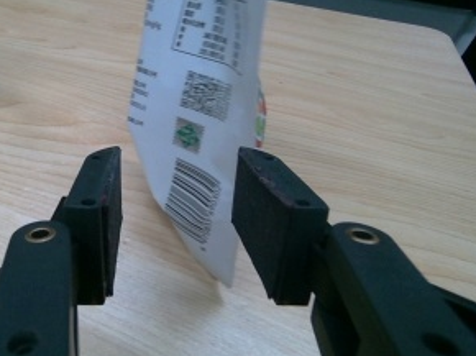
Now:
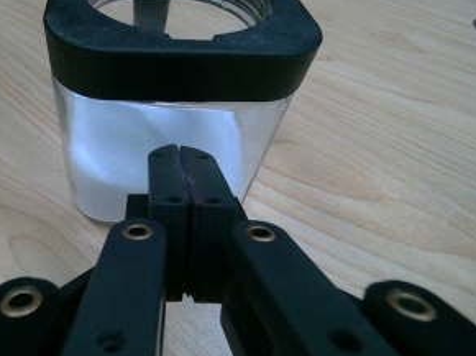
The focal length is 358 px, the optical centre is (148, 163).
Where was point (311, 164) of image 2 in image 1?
[33, 113]
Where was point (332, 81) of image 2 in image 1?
[69, 60]
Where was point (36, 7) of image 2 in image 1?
out of view
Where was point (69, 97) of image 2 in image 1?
out of view
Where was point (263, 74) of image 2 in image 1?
out of view
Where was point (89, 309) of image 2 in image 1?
on the gripper
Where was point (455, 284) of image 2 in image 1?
hidden
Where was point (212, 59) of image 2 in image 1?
out of view
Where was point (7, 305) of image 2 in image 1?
on the gripper
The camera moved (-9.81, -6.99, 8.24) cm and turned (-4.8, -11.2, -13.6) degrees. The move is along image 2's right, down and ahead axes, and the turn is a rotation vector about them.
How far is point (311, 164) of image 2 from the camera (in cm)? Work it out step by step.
Match in image 1: (33, 113)
Lens distortion: small
Corrected for the turn = (33, 113) rotated by (4.8, 11.2, 13.6) degrees = (123, 68)
Shift in x = 123 - 311 = -188 px
Pixels from centre = 123 - 148 = -25 px
Depth = (focal length × move right - pixels from centre × move ahead) / shift = (358 × (-9.81) - (-25) × 8.24) / (-188) = (-3511.98 - (-206)) / (-188) = -3305.98 / (-188) = 17.6 cm
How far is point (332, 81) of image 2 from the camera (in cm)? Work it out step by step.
Match in image 1: (69, 60)
Lens distortion: small
Corrected for the turn = (69, 60) rotated by (4.8, 11.2, 13.6) degrees = (168, 21)
Shift in x = 168 - 332 = -164 px
Pixels from centre = 168 - 148 = 20 px
Depth = (focal length × move right - pixels from centre × move ahead) / shift = (358 × (-9.81) - 20 × 8.24) / (-164) = (-3511.98 - 164.8) / (-164) = -3676.78 / (-164) = 22.4 cm
